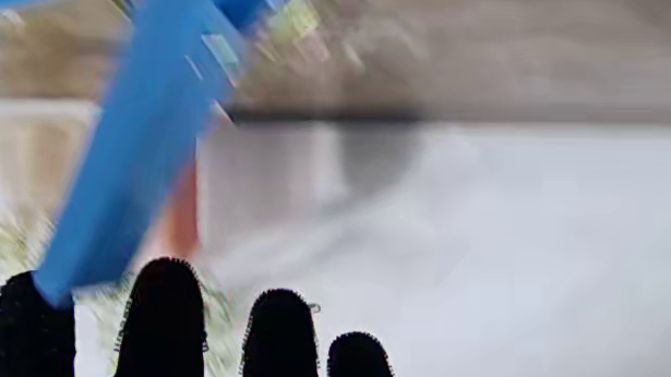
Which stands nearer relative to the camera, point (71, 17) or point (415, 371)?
point (71, 17)

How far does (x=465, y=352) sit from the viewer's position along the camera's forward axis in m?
0.621

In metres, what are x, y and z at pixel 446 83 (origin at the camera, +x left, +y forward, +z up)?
(-0.077, 0.438, 0.073)

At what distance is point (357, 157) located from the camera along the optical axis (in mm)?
621

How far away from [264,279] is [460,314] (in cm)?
20.8

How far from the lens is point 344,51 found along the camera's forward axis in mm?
369

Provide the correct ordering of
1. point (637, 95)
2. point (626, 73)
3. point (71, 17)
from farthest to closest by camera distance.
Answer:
1. point (637, 95)
2. point (626, 73)
3. point (71, 17)

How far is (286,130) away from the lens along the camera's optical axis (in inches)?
23.96

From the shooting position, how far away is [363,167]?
62.1cm

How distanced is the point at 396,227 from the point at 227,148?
19.0cm

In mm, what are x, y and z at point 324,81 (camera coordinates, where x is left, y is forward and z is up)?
(9, 429, 75)

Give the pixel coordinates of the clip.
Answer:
[152,16]

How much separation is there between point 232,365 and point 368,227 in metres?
0.196

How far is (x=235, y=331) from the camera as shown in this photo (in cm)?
58.0

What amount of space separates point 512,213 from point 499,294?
0.286 ft

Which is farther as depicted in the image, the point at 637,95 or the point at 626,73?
the point at 637,95

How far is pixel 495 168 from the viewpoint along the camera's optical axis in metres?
0.648

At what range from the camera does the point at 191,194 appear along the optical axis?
585 mm
